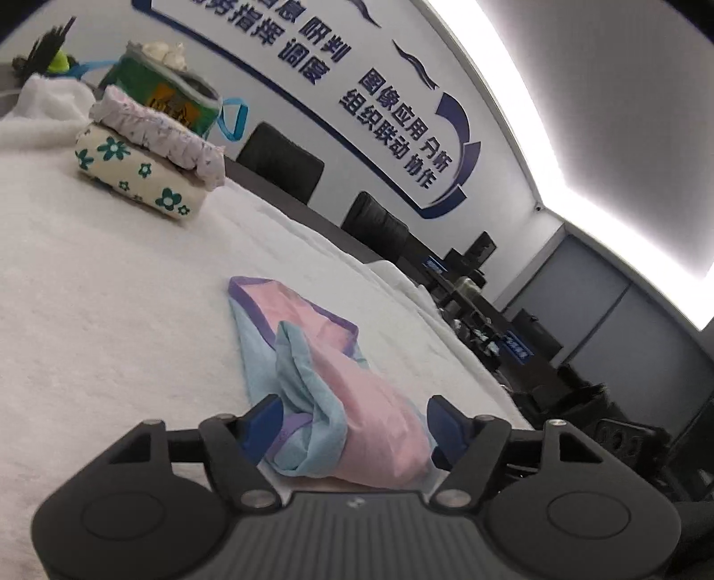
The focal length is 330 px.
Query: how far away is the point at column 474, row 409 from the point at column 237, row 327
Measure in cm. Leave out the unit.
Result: 44.1
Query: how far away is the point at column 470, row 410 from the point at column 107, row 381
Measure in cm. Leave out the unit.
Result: 51.4
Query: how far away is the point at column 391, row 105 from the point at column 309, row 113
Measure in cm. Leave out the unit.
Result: 75.4
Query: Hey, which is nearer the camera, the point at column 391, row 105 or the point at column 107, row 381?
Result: point at column 107, row 381
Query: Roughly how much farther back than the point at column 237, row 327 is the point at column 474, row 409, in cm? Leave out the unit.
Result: 28.9
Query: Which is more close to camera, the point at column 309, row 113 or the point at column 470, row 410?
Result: point at column 470, row 410
